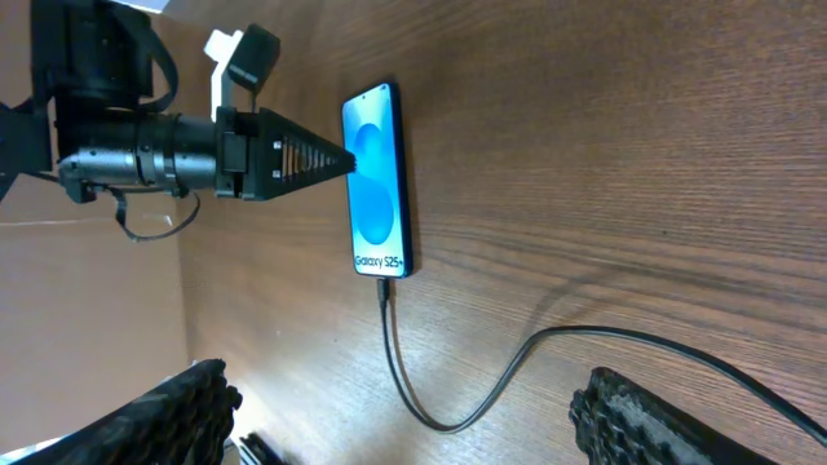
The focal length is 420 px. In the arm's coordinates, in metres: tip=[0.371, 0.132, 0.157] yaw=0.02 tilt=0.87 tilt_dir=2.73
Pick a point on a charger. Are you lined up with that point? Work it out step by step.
Charger: at (384, 293)
Going straight down, the gripper lands at: (658, 279)
Error right in the picture ≈ -0.213 m
Error up in the picture ≈ -0.049 m
Picture right, in the arm's axes = (cos(yaw), sin(yaw)) = (cos(0.02), sin(0.02)) = (1.000, 0.020)
Picture up, in the arm's axes = (-sin(yaw), cos(yaw)) = (-0.020, 1.000)
Move = error right × picture right + error up × picture up = -0.213 × (1.000, 0.020) + (-0.049) × (-0.020, 1.000) = (-0.212, -0.053) m
Target = tip + move = (0.371, 0.132) + (-0.212, -0.053) = (0.159, 0.079) m
Length of the move = √((-0.212)² + (-0.053)²) = 0.219 m
Lined up (within 0.02 m)? 0.219 ≥ 0.02, so no
